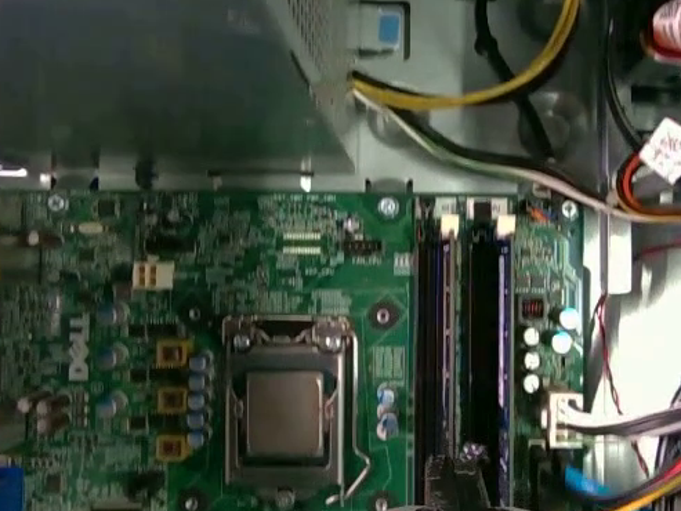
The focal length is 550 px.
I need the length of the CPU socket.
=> 2.6 inches
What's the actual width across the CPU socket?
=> 1.8 inches
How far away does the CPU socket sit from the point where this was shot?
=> 8.3 inches
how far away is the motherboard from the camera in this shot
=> 8.4 inches
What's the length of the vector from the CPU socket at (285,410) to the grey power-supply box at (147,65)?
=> 5.5 inches
